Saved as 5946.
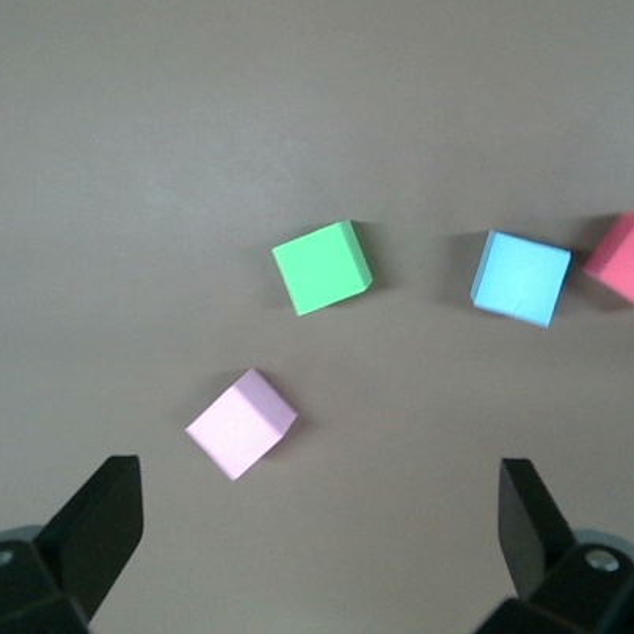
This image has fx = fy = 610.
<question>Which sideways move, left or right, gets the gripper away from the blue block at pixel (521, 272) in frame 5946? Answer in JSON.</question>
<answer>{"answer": "left"}</answer>
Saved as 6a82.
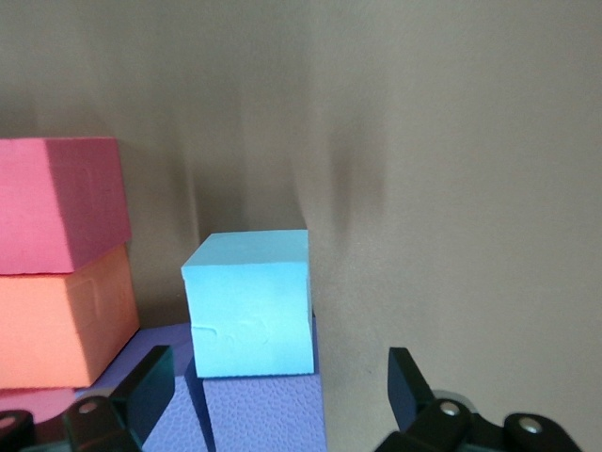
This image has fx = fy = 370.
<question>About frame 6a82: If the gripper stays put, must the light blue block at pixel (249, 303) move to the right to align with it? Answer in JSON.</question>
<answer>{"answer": true}</answer>
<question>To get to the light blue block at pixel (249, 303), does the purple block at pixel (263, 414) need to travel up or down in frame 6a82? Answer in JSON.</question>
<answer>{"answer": "up"}</answer>
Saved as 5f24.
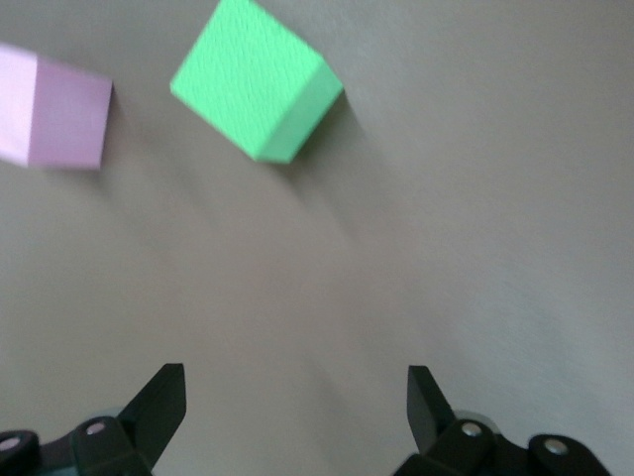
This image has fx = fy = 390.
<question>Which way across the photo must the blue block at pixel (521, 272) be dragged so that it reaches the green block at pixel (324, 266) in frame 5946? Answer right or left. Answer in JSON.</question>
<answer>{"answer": "left"}</answer>
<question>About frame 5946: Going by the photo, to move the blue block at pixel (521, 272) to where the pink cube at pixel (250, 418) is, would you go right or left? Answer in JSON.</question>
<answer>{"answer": "left"}</answer>
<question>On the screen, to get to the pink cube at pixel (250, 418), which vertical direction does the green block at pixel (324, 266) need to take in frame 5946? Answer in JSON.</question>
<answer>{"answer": "down"}</answer>
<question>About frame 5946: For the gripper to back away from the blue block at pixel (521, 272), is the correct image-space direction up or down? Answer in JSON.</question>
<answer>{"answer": "down"}</answer>
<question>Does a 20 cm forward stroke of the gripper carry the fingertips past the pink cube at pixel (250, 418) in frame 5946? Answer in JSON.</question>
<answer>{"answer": false}</answer>
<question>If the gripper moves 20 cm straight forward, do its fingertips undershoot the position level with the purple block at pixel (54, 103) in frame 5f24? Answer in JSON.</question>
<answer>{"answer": false}</answer>
